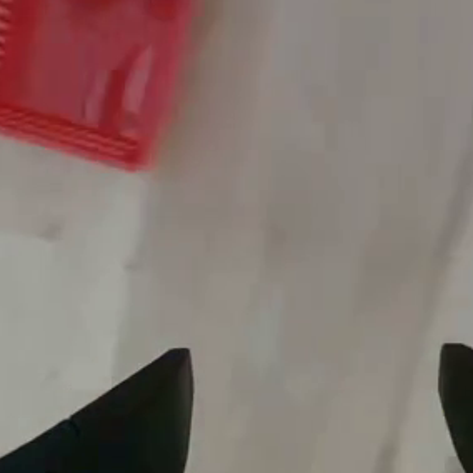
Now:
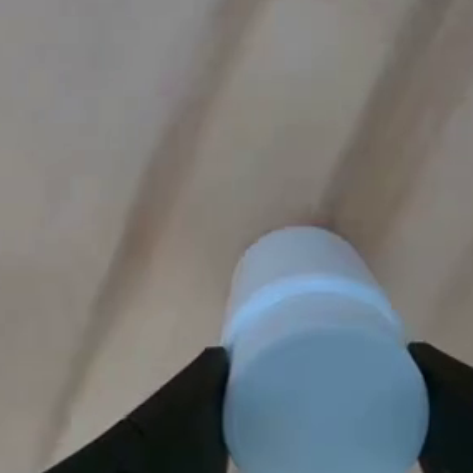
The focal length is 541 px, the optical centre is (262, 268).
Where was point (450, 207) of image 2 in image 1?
out of view
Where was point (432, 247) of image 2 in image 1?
out of view
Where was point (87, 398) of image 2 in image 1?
[437, 297]
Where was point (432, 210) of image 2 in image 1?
out of view
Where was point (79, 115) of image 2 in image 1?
[424, 162]
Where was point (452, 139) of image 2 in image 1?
out of view
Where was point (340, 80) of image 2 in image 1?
out of view
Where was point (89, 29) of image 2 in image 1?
[426, 124]
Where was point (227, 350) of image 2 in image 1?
on the gripper
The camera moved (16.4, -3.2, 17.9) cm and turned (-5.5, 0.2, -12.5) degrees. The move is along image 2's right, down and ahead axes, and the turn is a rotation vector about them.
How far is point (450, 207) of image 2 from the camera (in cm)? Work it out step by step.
Same point in image 1: out of view, so can't triangulate
Depth ≈ 15.6 cm
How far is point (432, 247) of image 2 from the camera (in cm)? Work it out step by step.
Same point in image 1: out of view, so can't triangulate
Depth ≈ 15.9 cm
